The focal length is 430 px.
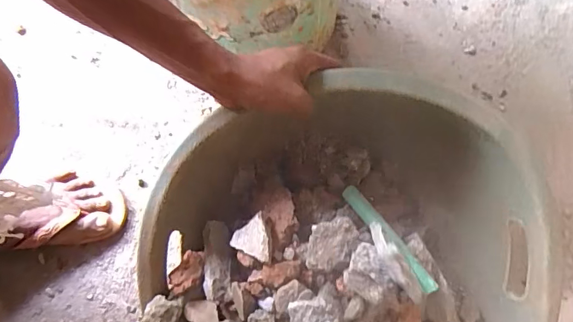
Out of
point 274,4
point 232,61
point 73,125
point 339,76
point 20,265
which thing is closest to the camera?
point 232,61

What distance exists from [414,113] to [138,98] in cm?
40.6

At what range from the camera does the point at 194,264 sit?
48.4cm

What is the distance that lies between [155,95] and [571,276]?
0.607 metres

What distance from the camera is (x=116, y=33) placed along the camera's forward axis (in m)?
0.375

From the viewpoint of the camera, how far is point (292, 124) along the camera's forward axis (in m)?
0.537

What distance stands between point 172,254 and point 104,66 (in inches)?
13.67

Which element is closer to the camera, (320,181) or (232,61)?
(232,61)

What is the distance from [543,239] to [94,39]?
0.670m

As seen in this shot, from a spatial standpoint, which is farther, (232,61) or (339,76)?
(339,76)

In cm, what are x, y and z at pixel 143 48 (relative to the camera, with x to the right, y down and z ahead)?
(-12.7, -10.0, 38.6)

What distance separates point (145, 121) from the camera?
2.063 ft

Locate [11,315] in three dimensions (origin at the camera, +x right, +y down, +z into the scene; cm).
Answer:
(-33.4, 18.7, 52.7)

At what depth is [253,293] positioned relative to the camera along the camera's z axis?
45.5 centimetres

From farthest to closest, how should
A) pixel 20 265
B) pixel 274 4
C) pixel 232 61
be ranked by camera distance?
pixel 20 265 → pixel 274 4 → pixel 232 61

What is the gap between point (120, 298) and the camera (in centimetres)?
53.8

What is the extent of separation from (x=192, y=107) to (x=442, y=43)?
39.5cm

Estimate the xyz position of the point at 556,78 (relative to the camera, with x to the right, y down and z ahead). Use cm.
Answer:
(38.9, -12.0, 62.6)

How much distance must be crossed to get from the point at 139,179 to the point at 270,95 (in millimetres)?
287

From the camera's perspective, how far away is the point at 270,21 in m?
0.525

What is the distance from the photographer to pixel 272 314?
0.448 metres

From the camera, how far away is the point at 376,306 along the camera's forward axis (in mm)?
431

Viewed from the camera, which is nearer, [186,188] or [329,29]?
[186,188]
